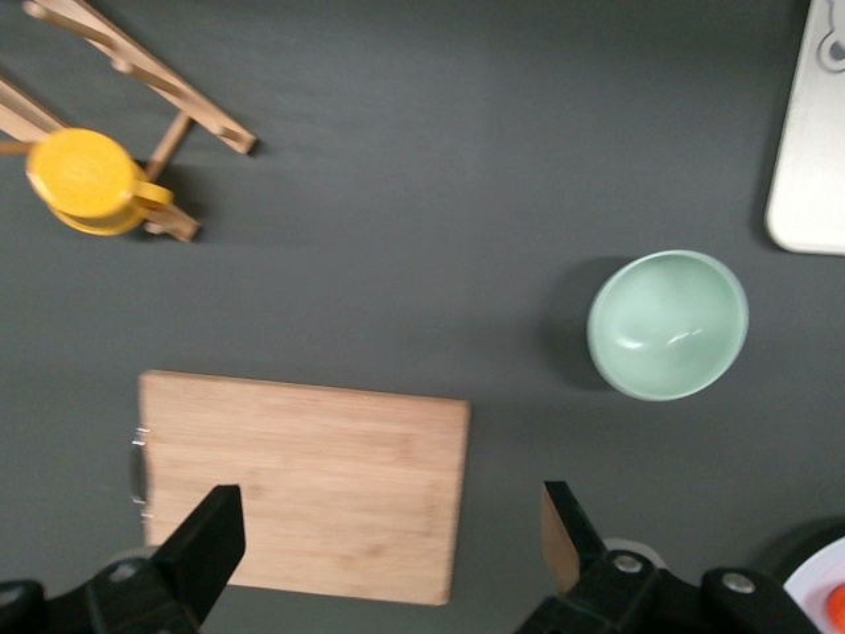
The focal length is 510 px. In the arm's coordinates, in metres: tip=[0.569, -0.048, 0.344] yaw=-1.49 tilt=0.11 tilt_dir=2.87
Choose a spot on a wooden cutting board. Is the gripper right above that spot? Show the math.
Wooden cutting board: pixel (347, 474)
Where the gripper would land: (430, 317)
Gap right in the picture: about -0.089 m
Gap up in the picture: about -0.165 m
Picture right, in the arm's axes = (cos(yaw), sin(yaw)) = (cos(-1.49), sin(-1.49)) = (0.081, -0.997)
Picture up, in the arm's axes = (-sin(yaw), cos(yaw)) = (0.997, 0.081)
Move = gap right * picture right + gap up * picture up = -0.089 * (0.081, -0.997) + (-0.165) * (0.997, 0.081) = (-0.172, 0.075) m
New position = tip + move = (0.569, -0.048) + (-0.172, 0.075) = (0.397, 0.027) m
Distance to move = sqrt((-0.172)^2 + 0.075^2) = 0.188 m
Lined up (within 0.02 m)? 0.188 >= 0.02, so no
